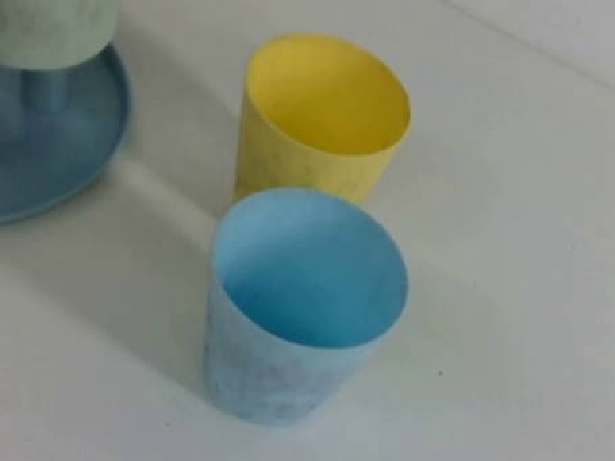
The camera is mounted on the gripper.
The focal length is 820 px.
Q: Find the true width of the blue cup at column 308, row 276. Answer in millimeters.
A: 72 millimeters
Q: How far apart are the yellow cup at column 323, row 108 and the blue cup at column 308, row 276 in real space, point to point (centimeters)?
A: 9.8 centimeters
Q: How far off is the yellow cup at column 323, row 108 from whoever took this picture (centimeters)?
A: 40.1 centimeters
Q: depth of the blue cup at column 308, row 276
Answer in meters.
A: 0.354 meters
